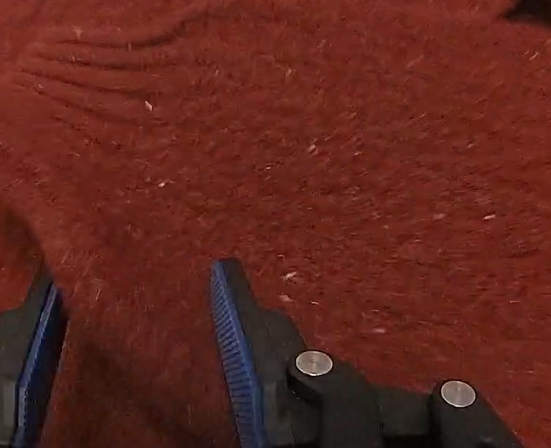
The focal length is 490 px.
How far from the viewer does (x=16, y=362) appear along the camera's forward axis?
0.077m

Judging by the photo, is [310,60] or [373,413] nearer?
[373,413]

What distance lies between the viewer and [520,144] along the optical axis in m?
0.144

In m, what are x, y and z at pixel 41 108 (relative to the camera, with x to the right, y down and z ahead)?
(-0.088, -0.043, 0.166)

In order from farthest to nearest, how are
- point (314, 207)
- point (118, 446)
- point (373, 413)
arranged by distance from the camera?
point (314, 207) > point (118, 446) > point (373, 413)

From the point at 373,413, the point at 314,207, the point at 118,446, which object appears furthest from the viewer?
the point at 314,207

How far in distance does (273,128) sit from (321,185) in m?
0.024

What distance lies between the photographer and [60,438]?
123 millimetres

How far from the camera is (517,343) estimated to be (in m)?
0.126

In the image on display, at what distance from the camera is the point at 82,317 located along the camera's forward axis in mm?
129

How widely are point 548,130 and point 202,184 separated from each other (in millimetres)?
118

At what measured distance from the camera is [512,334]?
0.127m

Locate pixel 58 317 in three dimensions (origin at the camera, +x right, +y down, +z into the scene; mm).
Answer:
(-45, 22, 96)

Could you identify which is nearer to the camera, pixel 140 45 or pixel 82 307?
pixel 82 307

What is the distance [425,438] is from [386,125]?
9.8 centimetres

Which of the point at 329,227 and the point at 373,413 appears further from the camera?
the point at 329,227

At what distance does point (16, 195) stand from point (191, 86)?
71 millimetres

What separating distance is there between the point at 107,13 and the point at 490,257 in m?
0.172

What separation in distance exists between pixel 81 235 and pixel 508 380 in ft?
0.440

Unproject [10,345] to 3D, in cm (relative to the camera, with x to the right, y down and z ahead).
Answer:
(-4.8, 2.5, 8.0)

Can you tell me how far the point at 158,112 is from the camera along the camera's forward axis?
0.161 meters

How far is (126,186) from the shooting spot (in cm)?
15.2

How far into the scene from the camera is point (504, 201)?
5.54 inches
